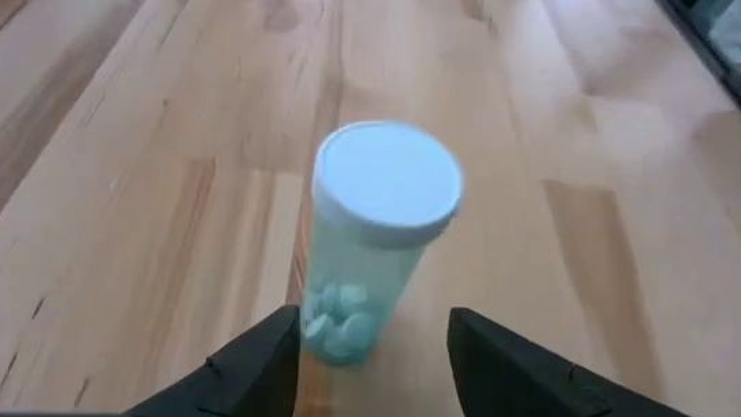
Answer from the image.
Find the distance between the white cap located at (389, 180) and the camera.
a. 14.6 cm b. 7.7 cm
b.
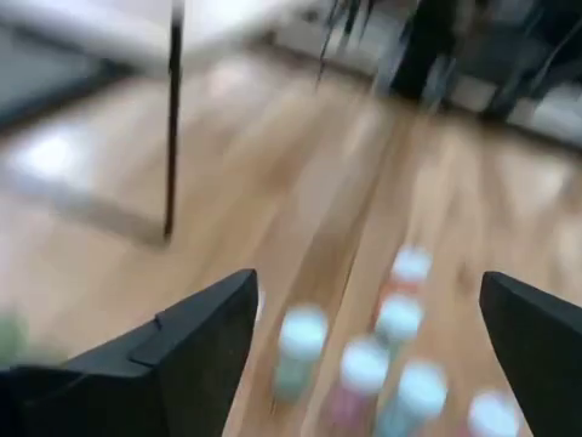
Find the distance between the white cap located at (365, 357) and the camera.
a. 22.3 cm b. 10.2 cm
a.
